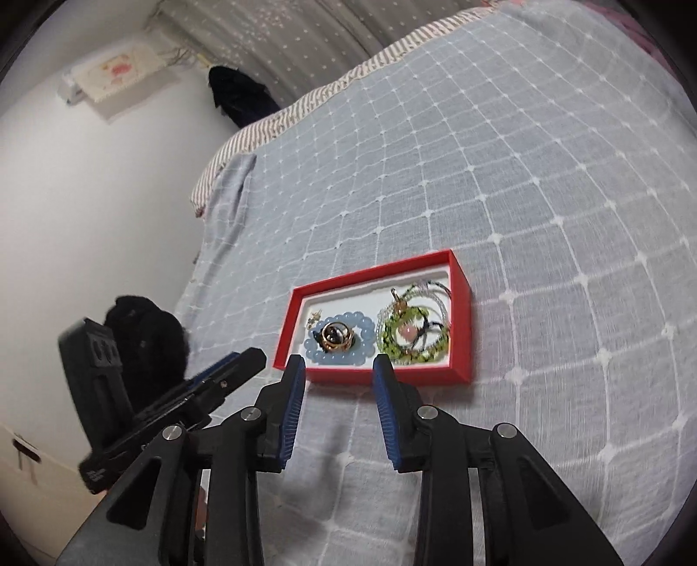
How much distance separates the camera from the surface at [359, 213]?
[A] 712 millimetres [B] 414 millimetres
B
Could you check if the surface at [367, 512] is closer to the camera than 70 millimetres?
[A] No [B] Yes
A
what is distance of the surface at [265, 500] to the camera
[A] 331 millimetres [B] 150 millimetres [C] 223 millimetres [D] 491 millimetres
C
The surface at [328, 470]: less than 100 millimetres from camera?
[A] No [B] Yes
A
